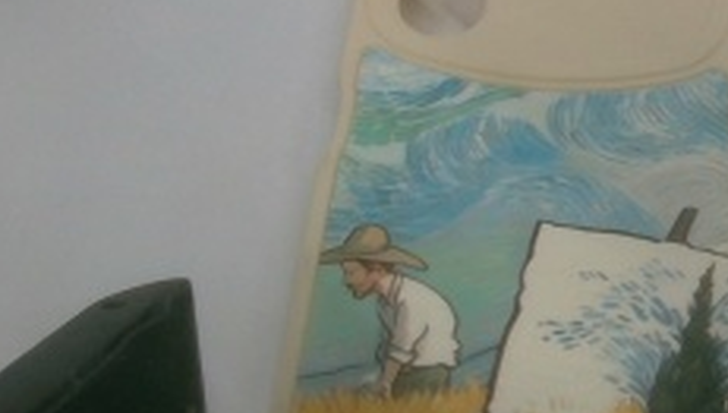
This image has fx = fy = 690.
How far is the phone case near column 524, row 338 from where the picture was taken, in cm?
11.0 cm
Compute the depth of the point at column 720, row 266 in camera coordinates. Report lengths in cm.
11.1 cm
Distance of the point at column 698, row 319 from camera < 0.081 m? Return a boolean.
false
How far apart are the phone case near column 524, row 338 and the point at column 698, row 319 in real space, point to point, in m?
0.029 m
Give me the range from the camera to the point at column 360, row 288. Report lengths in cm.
12.0 cm
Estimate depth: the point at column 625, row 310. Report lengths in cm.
10.9 cm
